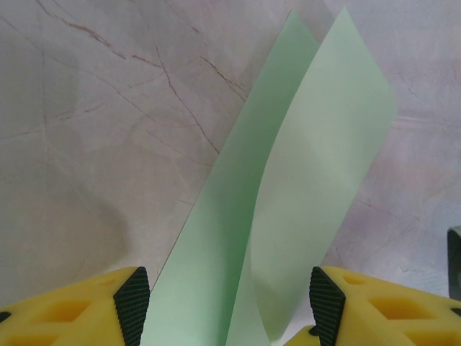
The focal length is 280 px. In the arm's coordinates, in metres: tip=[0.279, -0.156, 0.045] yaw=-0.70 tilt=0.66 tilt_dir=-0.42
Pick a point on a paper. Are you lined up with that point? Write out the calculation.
Paper: pixel (192, 297)
Going straight down, the gripper lands at: (186, 245)
Gap right in the image ≈ 0.001 m
Gap up in the image ≈ -0.026 m
Image right, in the arm's axes = (cos(yaw), sin(yaw)) = (cos(-0.70), sin(-0.70)) = (0.765, -0.644)
Image up, in the arm's axes = (-sin(yaw), cos(yaw)) = (0.644, 0.765)
Move = gap right × image right + gap up × image up = 0.001 × (0.765, -0.644) + (-0.026) × (0.644, 0.765) = (-0.016, -0.021) m
Target = tip + move = (0.279, -0.156) + (-0.016, -0.021) = (0.263, -0.177) m
Distance to move = √((-0.016)² + (-0.021)²) = 0.026 m
Lined up (within 0.02 m)? 0.026 ≥ 0.02, so no
